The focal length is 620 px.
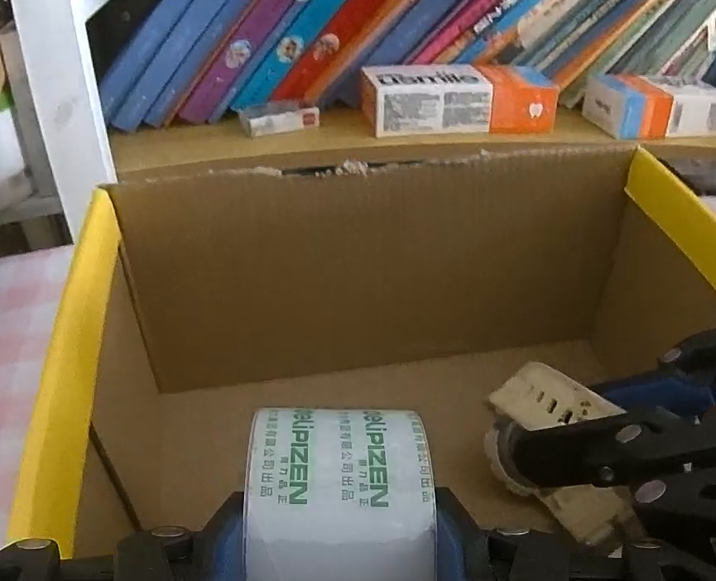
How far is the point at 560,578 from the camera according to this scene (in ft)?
0.263

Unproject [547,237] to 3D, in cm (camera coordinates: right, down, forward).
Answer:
(8.8, -2.5, 27.8)

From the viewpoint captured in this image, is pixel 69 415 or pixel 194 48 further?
pixel 194 48

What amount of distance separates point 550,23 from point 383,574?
0.475 metres

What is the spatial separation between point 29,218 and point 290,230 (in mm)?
324

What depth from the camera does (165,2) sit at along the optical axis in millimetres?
409

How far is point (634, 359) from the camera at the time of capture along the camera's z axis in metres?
0.279

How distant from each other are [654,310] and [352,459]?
0.602ft

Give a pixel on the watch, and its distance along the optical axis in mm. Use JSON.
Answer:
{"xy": [543, 405], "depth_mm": 187}

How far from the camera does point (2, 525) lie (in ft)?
0.759

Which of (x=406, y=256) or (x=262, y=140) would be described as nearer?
(x=406, y=256)

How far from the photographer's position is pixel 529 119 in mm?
456

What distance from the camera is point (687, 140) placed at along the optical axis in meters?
0.481

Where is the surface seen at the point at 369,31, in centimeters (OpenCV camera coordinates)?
(0.9, -19.7, 44.2)

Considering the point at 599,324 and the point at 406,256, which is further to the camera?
the point at 599,324

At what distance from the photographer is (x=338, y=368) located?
0.309 meters

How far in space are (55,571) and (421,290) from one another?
22.1 centimetres

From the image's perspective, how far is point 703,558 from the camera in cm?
9.6
